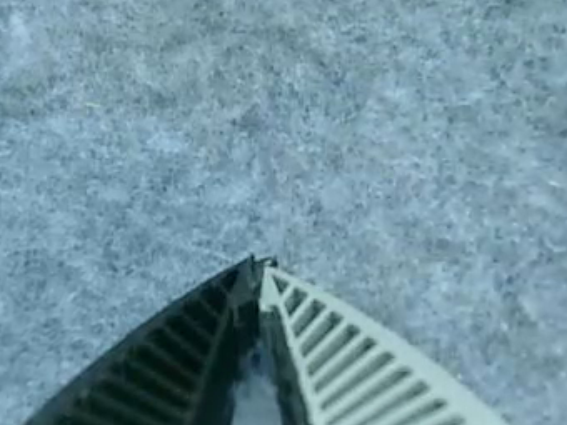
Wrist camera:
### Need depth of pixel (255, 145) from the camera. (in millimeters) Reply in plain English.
The distance from the camera to pixel (255, 145) is 134 mm.

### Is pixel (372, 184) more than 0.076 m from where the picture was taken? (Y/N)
Y

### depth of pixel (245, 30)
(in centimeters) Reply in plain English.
From the lens, pixel (245, 30) is about 13.5 cm away.

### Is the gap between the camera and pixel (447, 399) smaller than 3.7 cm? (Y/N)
N

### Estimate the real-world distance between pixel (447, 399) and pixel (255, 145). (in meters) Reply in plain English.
The real-world distance between pixel (447, 399) and pixel (255, 145) is approximately 0.060 m.

